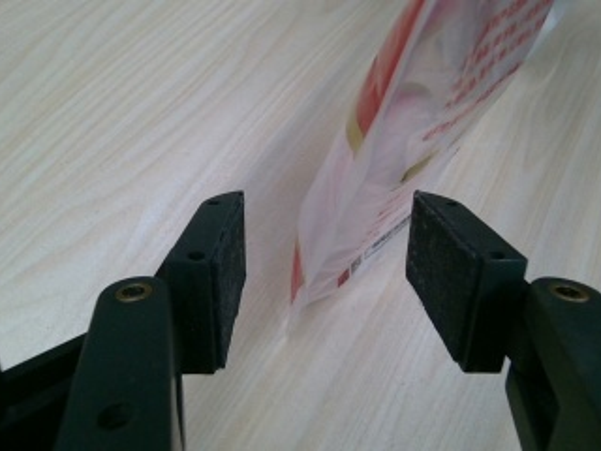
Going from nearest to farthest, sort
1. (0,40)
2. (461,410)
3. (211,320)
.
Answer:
1. (211,320)
2. (461,410)
3. (0,40)

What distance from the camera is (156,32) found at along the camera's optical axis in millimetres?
276

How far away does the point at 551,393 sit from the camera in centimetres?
7.1

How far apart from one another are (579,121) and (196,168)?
265 millimetres

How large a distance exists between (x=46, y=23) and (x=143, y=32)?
6.3 centimetres

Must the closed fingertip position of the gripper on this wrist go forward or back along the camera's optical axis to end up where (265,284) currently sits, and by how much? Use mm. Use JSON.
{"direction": "forward", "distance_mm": 94}

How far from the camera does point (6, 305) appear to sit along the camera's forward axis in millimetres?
187

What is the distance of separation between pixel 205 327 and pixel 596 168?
29.0 cm

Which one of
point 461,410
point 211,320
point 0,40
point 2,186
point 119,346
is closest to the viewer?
point 119,346

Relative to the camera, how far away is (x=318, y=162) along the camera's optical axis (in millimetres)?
244

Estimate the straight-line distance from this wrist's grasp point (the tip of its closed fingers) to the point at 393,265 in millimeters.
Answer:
115

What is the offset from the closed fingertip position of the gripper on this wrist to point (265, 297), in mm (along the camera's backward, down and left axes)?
(-91, 34, 28)

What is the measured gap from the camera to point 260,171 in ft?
0.772

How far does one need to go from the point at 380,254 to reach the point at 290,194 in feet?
0.197

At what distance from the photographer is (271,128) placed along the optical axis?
25.0 centimetres

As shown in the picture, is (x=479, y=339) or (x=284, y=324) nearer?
(x=479, y=339)

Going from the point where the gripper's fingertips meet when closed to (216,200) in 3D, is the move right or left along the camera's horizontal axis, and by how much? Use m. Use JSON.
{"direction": "left", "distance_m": 0.033}

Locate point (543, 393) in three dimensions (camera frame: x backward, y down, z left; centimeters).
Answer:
(-7.1, 3.0, -4.3)

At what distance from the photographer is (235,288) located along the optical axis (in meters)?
0.099

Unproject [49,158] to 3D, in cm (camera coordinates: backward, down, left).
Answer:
(-22.4, -3.7, 13.8)

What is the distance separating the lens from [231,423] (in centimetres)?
17.6

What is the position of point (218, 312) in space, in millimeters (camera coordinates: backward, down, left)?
(-83, 18, 16)

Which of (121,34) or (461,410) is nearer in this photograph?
(461,410)

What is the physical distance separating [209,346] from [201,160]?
0.167 metres

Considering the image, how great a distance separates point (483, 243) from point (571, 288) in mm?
17

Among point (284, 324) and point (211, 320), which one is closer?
point (211, 320)

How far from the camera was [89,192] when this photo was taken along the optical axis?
0.713 feet
